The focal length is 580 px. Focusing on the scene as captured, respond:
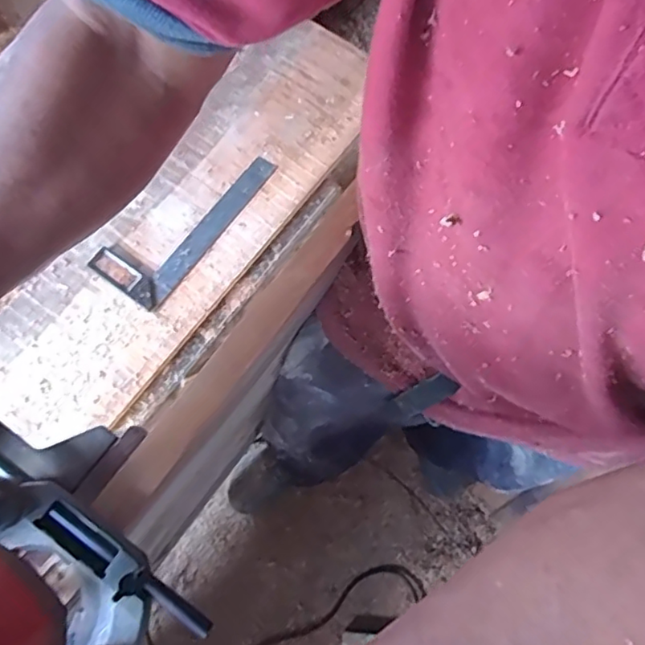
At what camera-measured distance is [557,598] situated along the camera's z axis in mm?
232

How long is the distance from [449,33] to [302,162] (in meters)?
0.744

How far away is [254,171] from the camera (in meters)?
0.933

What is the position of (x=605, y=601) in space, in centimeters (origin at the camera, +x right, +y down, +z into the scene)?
(10.9, 10.8, 22.4)

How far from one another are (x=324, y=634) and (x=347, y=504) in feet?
0.839

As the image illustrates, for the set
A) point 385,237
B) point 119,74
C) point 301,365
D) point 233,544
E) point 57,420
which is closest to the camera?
point 119,74

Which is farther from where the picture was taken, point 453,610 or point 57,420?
point 57,420

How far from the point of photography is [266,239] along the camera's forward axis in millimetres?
900

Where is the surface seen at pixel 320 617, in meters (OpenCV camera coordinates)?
(-0.005, 0.600, 1.181)

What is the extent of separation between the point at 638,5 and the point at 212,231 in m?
0.778

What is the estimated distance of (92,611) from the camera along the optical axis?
0.384 metres

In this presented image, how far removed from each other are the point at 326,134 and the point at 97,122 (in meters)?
0.719

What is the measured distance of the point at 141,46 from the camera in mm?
286

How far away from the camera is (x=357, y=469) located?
1285mm

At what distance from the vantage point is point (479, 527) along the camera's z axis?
1.204 m

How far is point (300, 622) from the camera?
46.29 inches

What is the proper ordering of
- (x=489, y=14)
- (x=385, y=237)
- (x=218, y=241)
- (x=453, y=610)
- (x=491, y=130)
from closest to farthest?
(x=489, y=14), (x=491, y=130), (x=453, y=610), (x=385, y=237), (x=218, y=241)

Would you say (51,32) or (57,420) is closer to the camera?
(51,32)

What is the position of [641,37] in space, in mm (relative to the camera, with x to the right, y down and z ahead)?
(92, -82, 167)

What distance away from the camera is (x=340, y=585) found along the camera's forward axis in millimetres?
1207

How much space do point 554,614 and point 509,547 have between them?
35mm

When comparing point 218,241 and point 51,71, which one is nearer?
point 51,71

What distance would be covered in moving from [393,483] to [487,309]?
1.032 m
